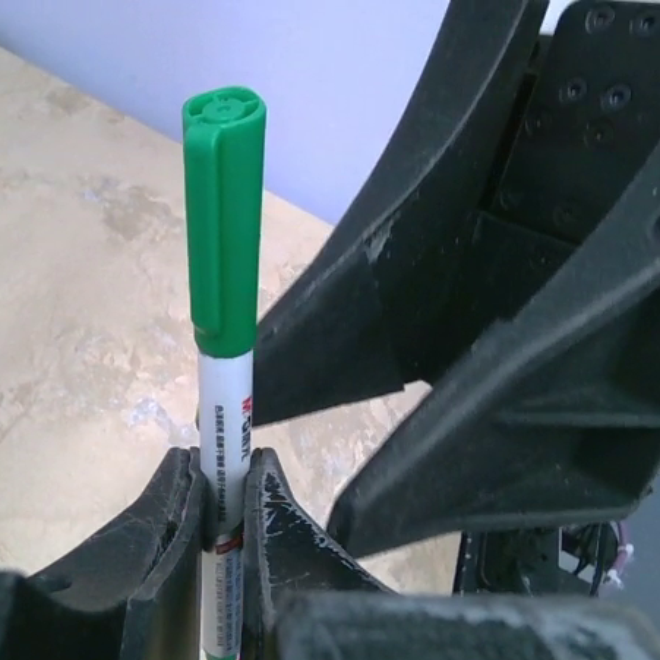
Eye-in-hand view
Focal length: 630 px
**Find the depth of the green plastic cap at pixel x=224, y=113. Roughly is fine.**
I'd say 9 centimetres.

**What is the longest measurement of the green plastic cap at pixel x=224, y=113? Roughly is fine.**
It's 4 centimetres long.

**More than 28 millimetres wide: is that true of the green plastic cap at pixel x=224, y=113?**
No.

